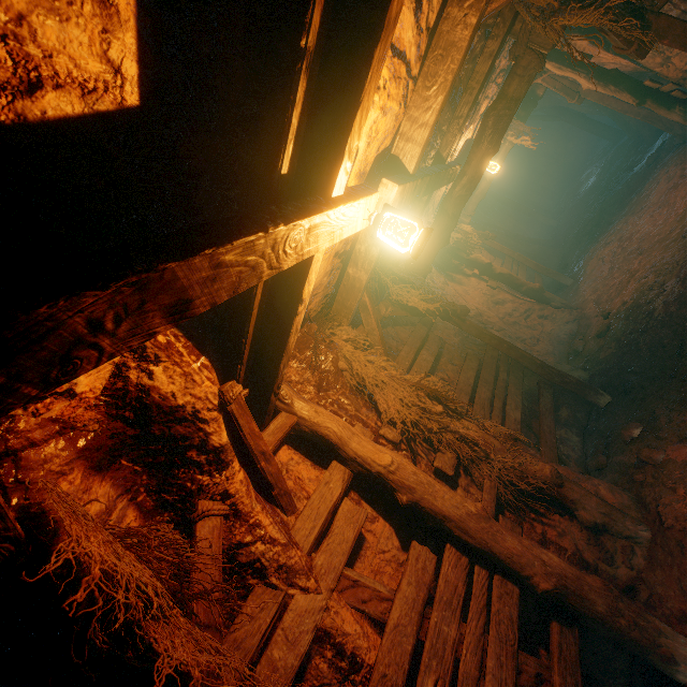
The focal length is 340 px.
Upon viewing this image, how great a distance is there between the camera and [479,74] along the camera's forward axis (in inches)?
165

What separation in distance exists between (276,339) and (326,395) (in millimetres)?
1577

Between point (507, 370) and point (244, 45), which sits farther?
point (507, 370)

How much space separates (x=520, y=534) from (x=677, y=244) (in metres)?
6.30

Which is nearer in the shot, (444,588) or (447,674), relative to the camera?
(447,674)

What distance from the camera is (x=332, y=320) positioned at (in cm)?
432

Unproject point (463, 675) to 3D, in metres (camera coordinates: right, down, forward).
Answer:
(0.87, 2.41, 2.49)

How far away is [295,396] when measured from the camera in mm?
3553

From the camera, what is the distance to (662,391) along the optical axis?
4840 millimetres

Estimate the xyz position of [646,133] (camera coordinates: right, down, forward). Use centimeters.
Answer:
(958, -663, 1085)

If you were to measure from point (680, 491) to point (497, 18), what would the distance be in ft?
18.4

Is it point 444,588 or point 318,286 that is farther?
point 318,286

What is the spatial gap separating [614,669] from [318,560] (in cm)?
310

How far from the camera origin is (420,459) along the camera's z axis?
4.11 m

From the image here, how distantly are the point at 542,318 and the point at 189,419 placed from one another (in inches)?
348

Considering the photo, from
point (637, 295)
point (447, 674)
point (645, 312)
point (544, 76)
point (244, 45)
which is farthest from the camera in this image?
point (544, 76)

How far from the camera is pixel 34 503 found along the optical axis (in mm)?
1500

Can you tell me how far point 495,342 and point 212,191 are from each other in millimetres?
5574

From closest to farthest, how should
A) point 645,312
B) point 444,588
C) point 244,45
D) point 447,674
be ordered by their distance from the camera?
point 244,45
point 447,674
point 444,588
point 645,312

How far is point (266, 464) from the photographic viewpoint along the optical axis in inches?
111

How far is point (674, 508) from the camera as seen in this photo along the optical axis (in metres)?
3.62

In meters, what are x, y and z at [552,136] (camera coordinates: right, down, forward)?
(12.12, -11.99, 19.94)

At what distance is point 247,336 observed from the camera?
237cm
